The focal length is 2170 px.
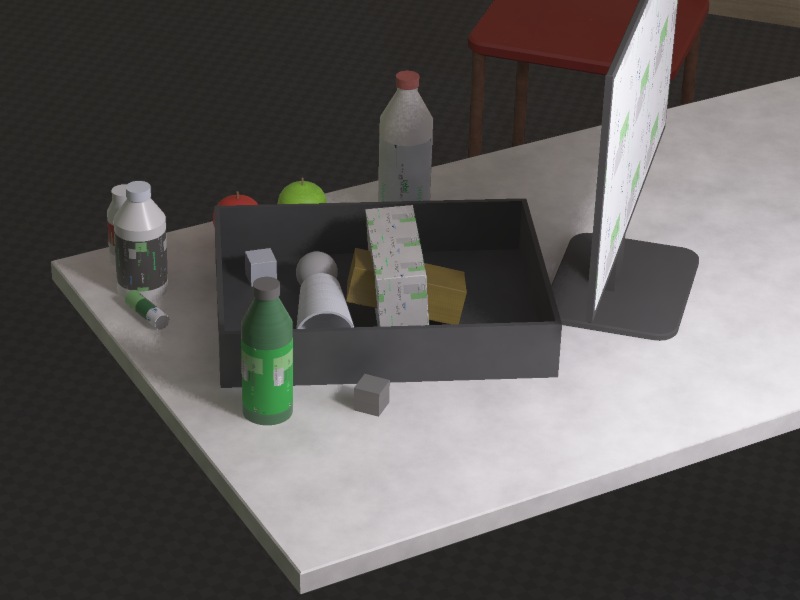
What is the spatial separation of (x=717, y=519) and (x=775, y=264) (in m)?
1.16

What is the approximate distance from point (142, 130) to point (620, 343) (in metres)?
2.64

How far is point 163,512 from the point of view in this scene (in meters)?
3.86

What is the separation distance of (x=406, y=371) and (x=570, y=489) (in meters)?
0.27

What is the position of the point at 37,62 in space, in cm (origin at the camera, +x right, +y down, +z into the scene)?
(-89.8, -58.9, 538.4)

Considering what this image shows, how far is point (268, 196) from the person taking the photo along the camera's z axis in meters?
4.84

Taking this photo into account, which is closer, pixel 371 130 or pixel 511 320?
pixel 511 320

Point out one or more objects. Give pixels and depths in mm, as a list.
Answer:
- battery [147,309]: 2650 mm
- monitor [624,164]: 2539 mm

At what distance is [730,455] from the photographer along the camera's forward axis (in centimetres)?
405.0

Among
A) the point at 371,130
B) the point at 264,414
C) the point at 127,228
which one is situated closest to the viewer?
the point at 264,414

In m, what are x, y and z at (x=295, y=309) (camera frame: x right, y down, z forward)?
(-0.129, 0.012, 2.688)

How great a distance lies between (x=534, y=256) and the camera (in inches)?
106.06

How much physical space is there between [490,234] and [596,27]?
182.9 cm

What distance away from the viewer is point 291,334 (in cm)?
244.2

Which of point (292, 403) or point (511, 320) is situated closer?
point (292, 403)

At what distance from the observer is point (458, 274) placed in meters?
2.67

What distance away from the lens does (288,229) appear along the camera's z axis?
277.8 cm

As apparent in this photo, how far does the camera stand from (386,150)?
281.9 cm
